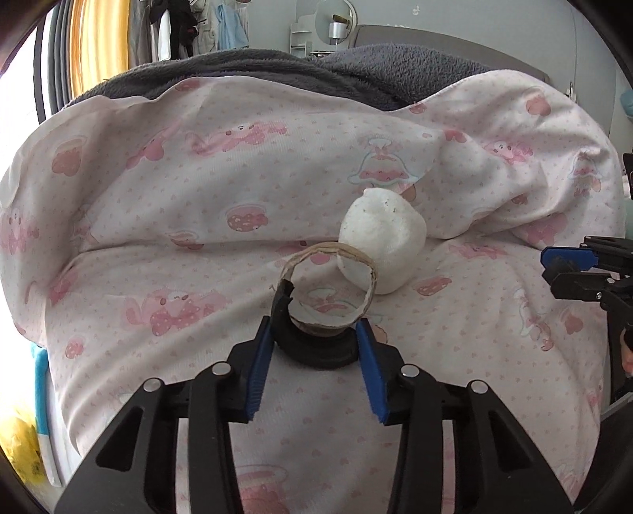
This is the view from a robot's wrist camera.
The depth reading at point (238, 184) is sixteen centimetres.
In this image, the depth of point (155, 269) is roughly sixteen centimetres.
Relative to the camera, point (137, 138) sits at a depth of fifteen centimetres.
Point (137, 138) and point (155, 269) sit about twelve centimetres from each other.
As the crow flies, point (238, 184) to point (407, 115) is twenty-three centimetres.
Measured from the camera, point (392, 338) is thirteen centimetres away.
